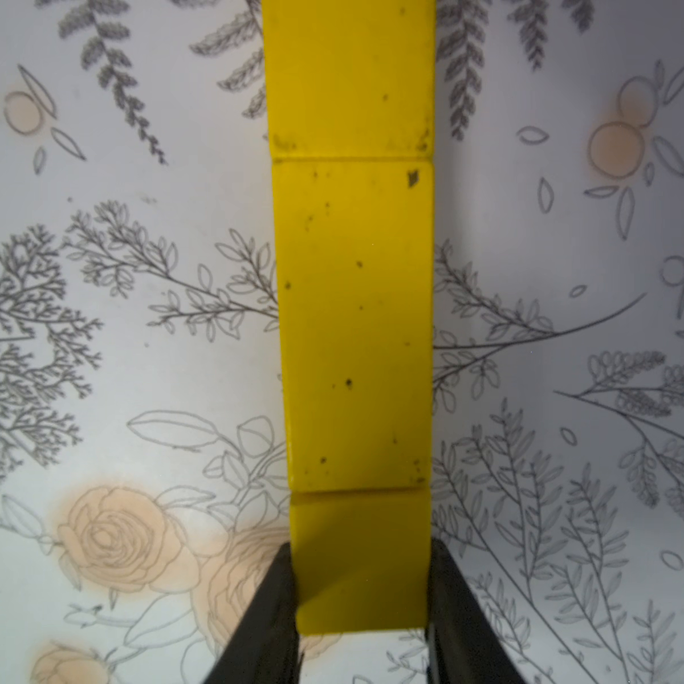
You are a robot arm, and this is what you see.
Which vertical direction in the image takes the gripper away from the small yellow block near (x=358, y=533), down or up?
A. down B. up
A. down
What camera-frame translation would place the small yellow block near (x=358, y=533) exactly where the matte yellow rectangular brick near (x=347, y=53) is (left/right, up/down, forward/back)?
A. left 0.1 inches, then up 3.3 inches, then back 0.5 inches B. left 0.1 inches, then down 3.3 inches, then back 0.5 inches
A. left 0.1 inches, then up 3.3 inches, then back 0.5 inches
